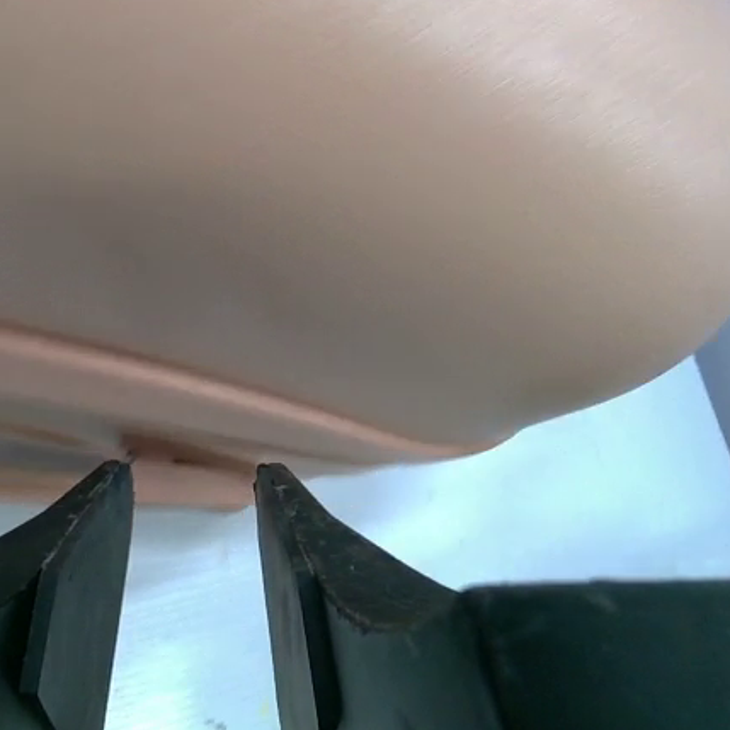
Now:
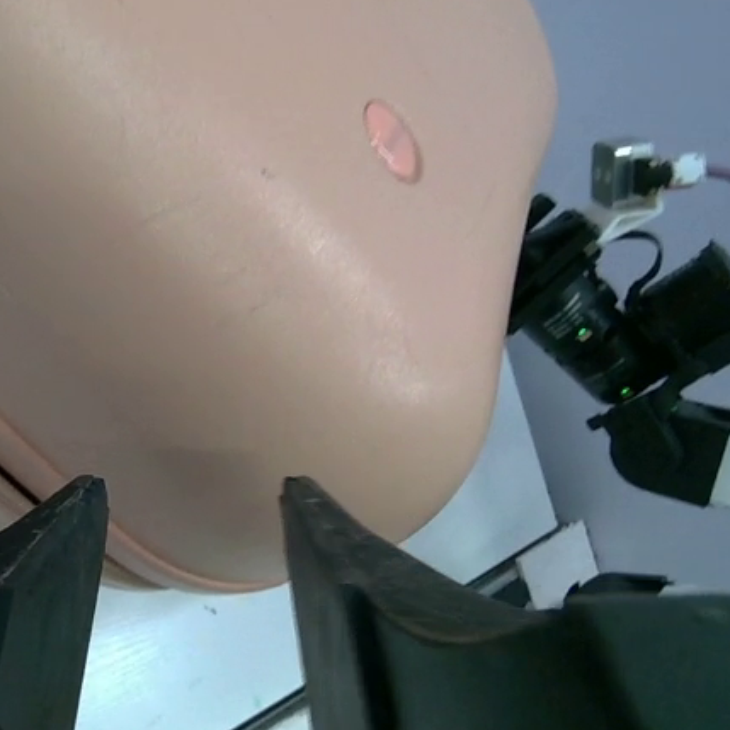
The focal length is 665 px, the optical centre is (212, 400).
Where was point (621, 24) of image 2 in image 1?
out of view
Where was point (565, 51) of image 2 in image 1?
out of view
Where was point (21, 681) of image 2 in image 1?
on the gripper
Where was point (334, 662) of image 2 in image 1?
on the gripper
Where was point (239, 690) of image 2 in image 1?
out of view
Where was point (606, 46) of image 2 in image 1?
out of view
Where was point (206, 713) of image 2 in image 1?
out of view
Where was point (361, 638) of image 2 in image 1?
on the gripper
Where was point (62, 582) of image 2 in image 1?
on the gripper
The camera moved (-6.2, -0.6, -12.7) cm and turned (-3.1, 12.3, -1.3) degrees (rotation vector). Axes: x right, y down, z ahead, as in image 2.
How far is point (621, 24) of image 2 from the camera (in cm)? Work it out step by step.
Match in image 1: out of view, so can't triangulate
Depth by eye ≈ 72.6 cm
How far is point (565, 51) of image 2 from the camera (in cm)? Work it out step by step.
Match in image 1: out of view, so can't triangulate
Depth by eye ≈ 76.7 cm
